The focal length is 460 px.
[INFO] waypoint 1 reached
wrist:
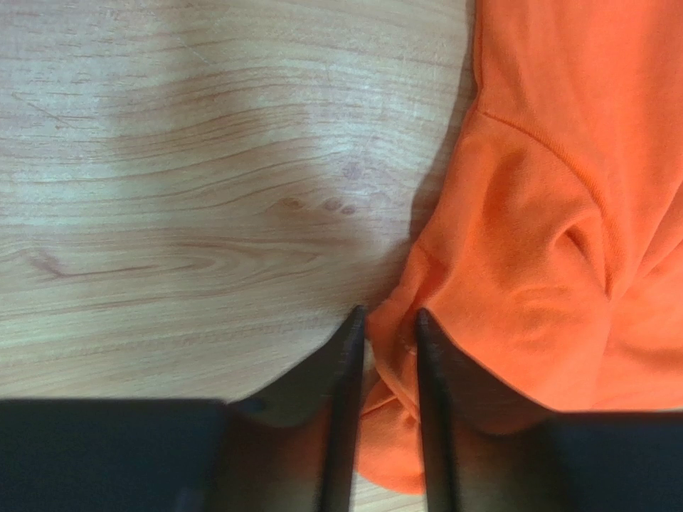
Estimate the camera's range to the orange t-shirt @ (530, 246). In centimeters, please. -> 14.2 centimetres.
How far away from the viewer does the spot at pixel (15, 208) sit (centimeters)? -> 11.2 centimetres.
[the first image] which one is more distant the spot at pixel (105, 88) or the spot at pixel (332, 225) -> The spot at pixel (332, 225).
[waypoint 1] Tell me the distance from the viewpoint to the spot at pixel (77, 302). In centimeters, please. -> 12.6 centimetres.
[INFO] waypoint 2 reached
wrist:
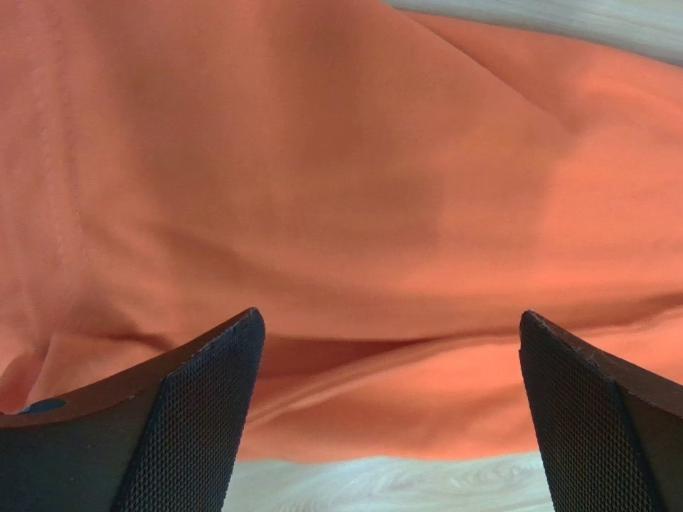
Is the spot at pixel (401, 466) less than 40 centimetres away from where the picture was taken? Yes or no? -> Yes.
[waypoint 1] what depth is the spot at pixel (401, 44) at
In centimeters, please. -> 11.8 centimetres.
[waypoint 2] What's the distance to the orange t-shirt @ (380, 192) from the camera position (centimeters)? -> 17.4 centimetres.
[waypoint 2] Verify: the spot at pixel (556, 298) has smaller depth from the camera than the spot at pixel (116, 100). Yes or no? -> No.
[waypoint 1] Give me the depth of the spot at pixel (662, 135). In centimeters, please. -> 14.4 centimetres.
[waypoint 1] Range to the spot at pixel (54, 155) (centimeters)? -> 11.0 centimetres.
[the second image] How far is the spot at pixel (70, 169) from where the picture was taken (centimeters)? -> 15.1 centimetres.
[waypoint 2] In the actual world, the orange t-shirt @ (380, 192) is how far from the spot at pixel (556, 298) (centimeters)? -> 11.1 centimetres.
